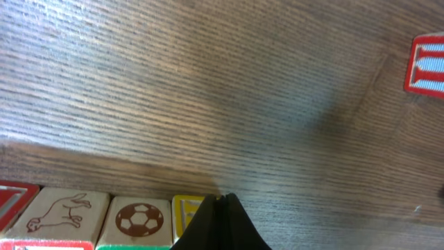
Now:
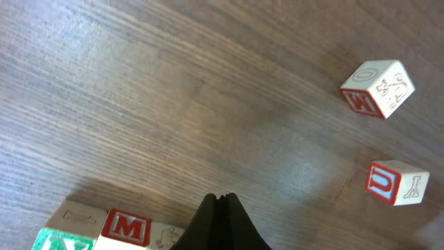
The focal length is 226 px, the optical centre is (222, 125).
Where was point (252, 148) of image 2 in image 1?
[184, 34]
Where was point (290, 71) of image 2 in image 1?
out of view
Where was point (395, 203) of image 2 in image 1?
out of view
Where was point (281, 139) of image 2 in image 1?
[238, 10]
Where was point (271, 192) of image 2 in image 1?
[241, 115]
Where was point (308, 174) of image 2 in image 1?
[302, 74]
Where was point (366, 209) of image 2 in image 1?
[406, 122]
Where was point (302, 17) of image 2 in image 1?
out of view
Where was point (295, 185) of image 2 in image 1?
[282, 96]
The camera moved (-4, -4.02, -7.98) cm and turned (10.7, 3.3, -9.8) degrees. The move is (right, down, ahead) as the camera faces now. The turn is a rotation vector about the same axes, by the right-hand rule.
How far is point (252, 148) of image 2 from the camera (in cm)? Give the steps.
Same point in image 1: (184, 34)
Lens distortion: small
Corrected for the turn = (184, 34) rotated by (-10.7, -3.3, 9.8) degrees = (185, 73)
Parallax in y = 73 − 148 = -75 px
Pixels from centre = 73 − 125 = -52 px
Depth = (focal length × move down − pixels from centre × move ahead) / parallax = (226 × (-4.02) − (-52) × (-7.98)) / (-75) = (-908.52 − 414.96) / (-75) = -1323.48 / (-75) = 17.6 cm
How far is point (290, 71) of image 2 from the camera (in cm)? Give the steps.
Same point in image 1: out of view, so can't triangulate
Depth ≈ 17.0 cm
